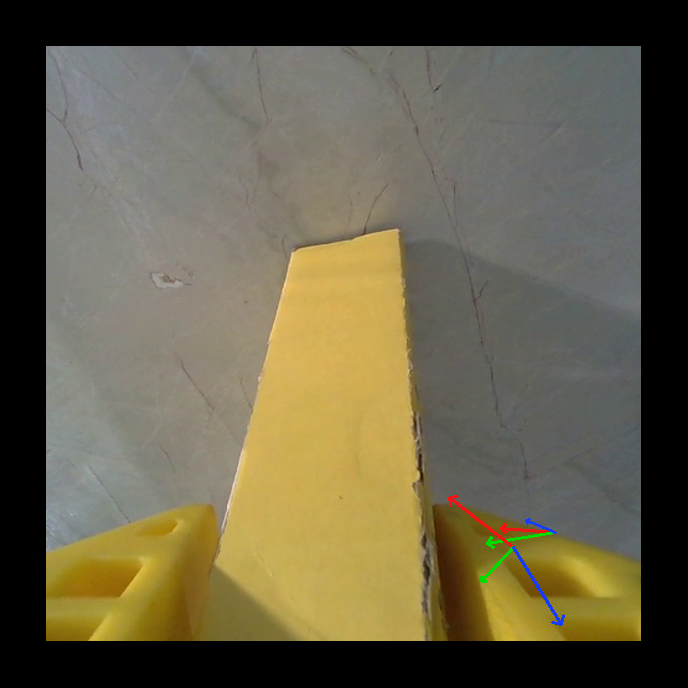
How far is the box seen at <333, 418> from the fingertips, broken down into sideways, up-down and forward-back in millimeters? 2 mm to the right, 23 mm up and 4 mm forward in the gripper frame.
